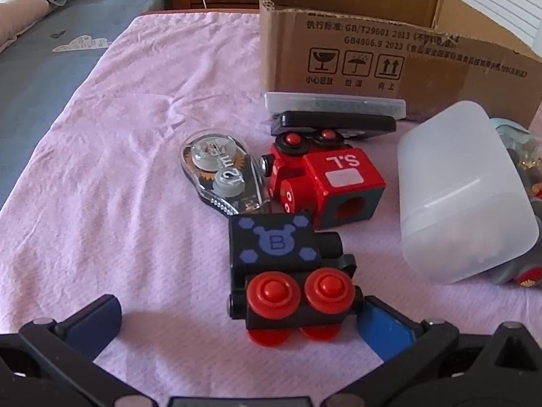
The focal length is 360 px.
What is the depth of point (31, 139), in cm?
37.2
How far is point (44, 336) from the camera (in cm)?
8.1
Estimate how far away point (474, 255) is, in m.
0.137
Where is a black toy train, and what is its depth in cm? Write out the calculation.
Pixel: (287, 276)
Opposite edges: (231, 279), (351, 279)
Size in the image = 351 − 231 = 120 px
Real size ≈ 4.5 cm
Distance from the camera = focal length × real size / size in the image = 360 × 4.5 / 120 = 13.5 cm
